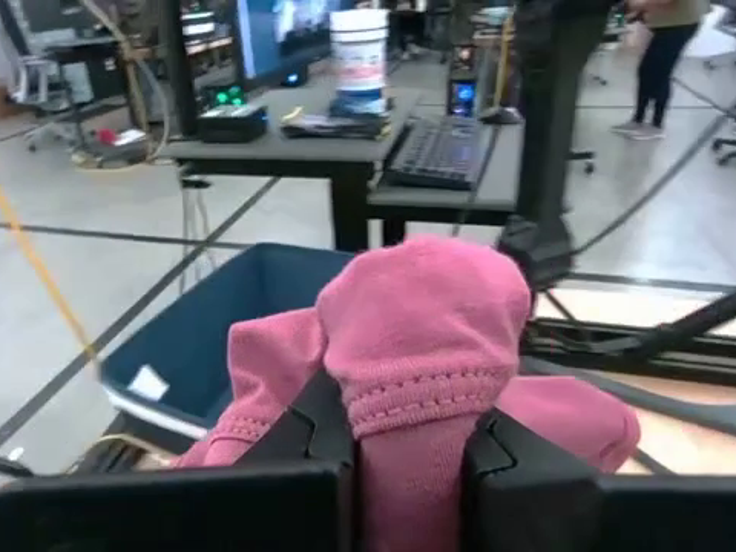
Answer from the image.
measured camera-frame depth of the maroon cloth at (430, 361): 73 mm.
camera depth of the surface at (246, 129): 978 mm.
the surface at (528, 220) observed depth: 542 mm.
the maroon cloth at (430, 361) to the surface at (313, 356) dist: 33 mm.
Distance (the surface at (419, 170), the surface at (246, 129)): 354 mm.
